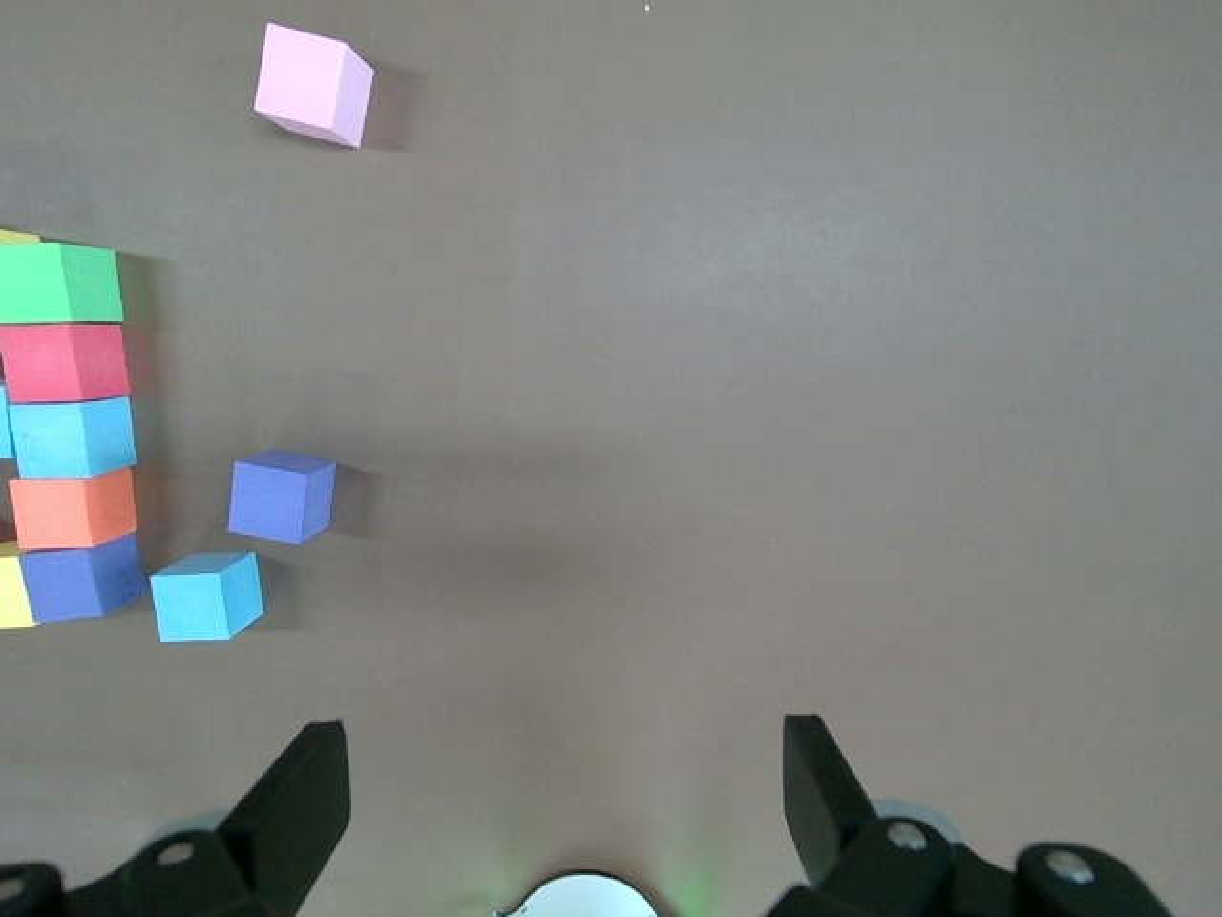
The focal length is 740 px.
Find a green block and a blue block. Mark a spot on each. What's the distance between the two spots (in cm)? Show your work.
Green block: pixel (52, 281), depth ~ 56.6 cm
Blue block: pixel (281, 495), depth ~ 59.4 cm
Offset in the image plane ~ 23.5 cm
Depth offset = 59.4 - 56.6 = 2.8 cm
Total distance = sqrt(offset in the image plane**2 + depth offset**2) = sqrt(23.5**2 + 2.8**2) = 23.7 cm
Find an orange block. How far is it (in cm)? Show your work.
Pixel: (58, 511)
Opposite edges: (70, 479), (77, 547)
Apparent size = sqrt((77 - 70)**2 + (547 - 479)**2) = 68 px
True size ~ 5.8 cm
Distance from the camera = focal length * true size / apparent size = 740 * 5.8 / 68 = 63.1 cm
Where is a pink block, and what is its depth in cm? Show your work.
Pixel: (316, 85)
Opposite edges: (301, 132), (325, 39)
Apparent size = sqrt((325 - 301)**2 + (132 - 39)**2) = 96 px
True size ~ 6.7 cm
Distance from the camera = focal length * true size / apparent size = 740 * 6.7 / 96 = 51.6 cm
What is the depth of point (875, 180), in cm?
59.5
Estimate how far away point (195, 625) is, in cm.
61.6
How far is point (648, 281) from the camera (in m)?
0.614
